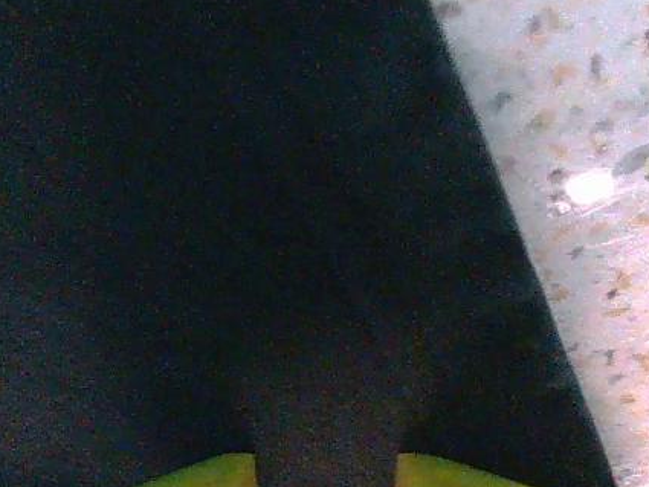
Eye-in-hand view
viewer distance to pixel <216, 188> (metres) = 0.072
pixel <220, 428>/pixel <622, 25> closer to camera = pixel <622, 25>
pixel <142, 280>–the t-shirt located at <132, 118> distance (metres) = 0.022
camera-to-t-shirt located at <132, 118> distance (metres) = 0.068
